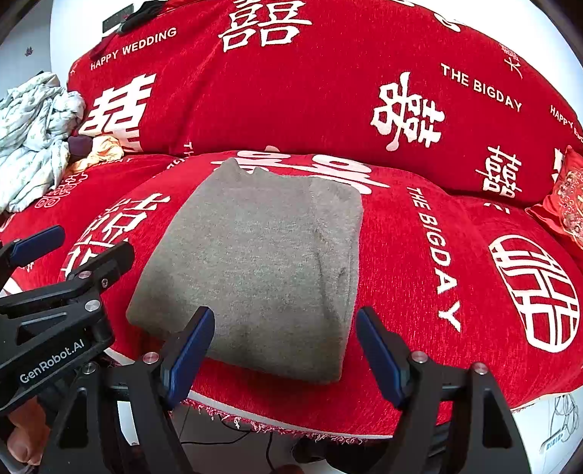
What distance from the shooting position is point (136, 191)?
0.416 metres

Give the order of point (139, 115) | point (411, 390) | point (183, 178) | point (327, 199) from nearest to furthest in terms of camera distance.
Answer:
point (411, 390)
point (327, 199)
point (183, 178)
point (139, 115)

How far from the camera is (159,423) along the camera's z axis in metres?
0.041

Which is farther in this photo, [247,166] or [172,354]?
[247,166]

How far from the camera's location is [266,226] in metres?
0.232

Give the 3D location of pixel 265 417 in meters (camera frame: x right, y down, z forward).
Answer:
(-0.027, 0.198, 0.203)

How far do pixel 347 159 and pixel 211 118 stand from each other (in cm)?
37.7

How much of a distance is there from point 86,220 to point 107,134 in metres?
0.434

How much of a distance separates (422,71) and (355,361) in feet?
2.095

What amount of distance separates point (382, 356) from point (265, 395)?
178 mm

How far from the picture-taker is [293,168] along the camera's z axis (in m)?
0.476

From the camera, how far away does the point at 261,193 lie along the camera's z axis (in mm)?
287

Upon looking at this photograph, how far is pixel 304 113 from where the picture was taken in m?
0.503

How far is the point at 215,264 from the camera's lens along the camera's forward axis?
7.78 inches

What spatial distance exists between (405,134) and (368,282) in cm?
42.6

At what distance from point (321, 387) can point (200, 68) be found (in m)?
0.740

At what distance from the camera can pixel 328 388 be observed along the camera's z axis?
0.185 meters

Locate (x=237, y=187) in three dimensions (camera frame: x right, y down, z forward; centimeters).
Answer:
(-7.0, -6.5, 29.6)

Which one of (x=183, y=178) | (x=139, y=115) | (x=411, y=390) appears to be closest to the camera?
(x=411, y=390)

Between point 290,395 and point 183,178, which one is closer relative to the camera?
point 290,395

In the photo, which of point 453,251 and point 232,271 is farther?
point 453,251

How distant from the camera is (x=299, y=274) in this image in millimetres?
191

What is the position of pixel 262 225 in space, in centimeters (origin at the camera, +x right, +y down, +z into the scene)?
(-2.9, -1.1, 23.3)
